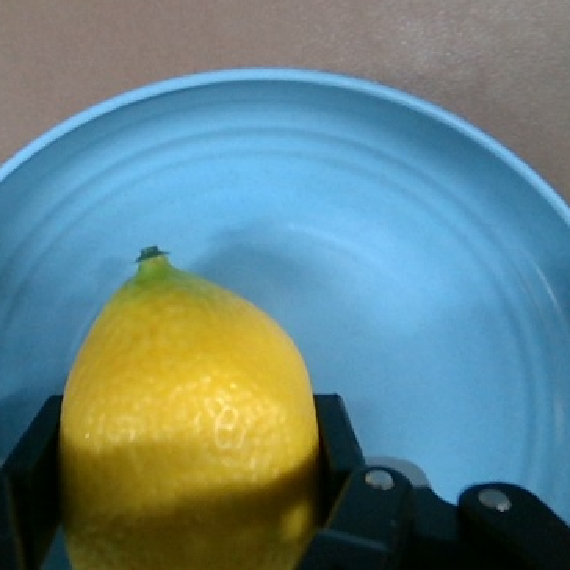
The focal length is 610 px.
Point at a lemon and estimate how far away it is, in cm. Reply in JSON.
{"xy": [188, 440], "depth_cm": 11.2}
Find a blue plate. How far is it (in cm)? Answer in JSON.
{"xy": [442, 292], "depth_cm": 16.8}
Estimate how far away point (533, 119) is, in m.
0.173
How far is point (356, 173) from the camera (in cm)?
16.3
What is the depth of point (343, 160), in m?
0.163
